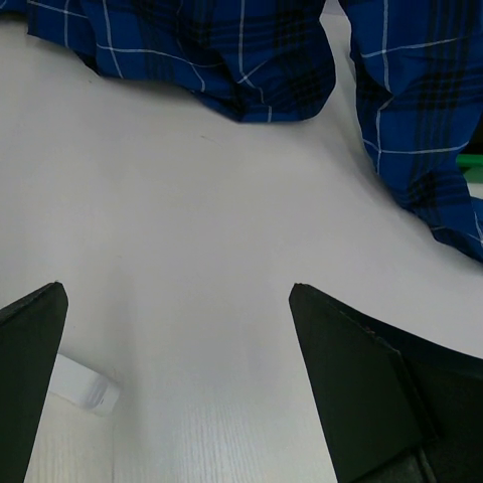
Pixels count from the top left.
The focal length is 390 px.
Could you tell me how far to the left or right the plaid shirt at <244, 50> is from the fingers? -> Probably 6.7 centimetres right.
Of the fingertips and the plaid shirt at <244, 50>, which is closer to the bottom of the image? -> The fingertips are nearer the bottom of the image than the plaid shirt at <244, 50>.
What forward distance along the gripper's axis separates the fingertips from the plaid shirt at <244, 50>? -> 37.5 centimetres more.
